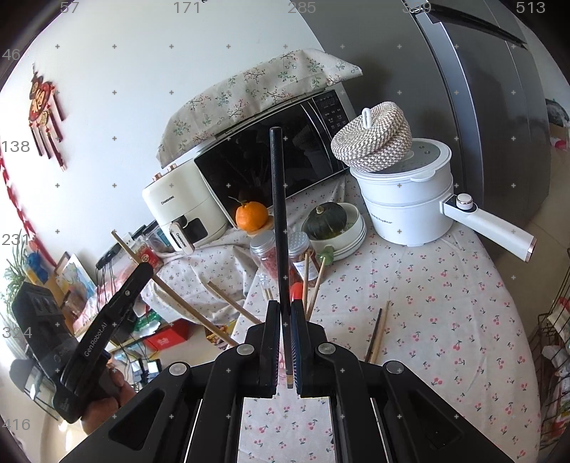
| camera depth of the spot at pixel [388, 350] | 30.1 centimeters |
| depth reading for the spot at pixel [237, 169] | 56.7 centimeters |
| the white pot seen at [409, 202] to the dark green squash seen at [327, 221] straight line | 19.2 centimeters |
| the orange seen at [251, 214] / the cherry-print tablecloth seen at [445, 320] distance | 46.5 centimeters |
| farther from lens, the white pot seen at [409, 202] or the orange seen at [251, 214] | the orange |
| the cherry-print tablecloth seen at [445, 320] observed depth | 28.0 centimeters |
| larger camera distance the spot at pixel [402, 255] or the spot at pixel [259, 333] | the spot at pixel [402, 255] |
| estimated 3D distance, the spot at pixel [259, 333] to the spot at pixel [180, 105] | 96.8 centimeters |
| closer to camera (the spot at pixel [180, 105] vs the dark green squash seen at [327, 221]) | the dark green squash seen at [327, 221] |
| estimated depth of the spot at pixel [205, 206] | 68.4 centimeters |
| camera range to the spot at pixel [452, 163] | 42.5 centimeters |
